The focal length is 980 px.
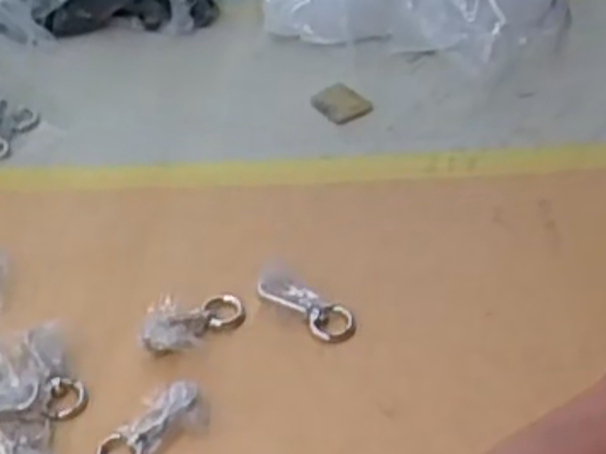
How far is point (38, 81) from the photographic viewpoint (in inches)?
28.31

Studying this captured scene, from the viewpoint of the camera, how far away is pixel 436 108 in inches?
26.30

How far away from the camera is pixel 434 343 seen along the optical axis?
49.3 cm

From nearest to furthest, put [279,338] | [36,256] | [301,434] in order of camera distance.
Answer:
1. [301,434]
2. [279,338]
3. [36,256]

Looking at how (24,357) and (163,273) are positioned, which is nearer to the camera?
(24,357)

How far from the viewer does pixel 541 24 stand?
70.7 cm

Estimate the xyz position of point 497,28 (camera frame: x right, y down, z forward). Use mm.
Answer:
(127, -129, 652)

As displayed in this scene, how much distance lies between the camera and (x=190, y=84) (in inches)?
28.65

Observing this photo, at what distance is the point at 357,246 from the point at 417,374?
0.107 meters

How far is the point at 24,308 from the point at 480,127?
307 millimetres

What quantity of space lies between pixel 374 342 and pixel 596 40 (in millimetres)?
346

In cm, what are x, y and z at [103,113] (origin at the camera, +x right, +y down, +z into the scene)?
(-14.1, -8.0, 70.1)

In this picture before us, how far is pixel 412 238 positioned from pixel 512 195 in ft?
0.224

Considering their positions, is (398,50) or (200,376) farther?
(398,50)

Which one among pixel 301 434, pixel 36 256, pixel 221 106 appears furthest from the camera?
pixel 221 106

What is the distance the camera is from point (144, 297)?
0.536m

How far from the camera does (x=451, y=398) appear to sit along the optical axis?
0.460 meters

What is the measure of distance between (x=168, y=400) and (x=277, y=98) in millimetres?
301

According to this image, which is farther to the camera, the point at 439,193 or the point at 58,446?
the point at 439,193

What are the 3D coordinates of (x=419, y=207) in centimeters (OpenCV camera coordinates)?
(6.9, -1.1, 58.6)

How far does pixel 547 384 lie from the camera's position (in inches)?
17.92

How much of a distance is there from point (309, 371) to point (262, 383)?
2.5 centimetres

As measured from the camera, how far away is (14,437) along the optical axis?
45.8cm
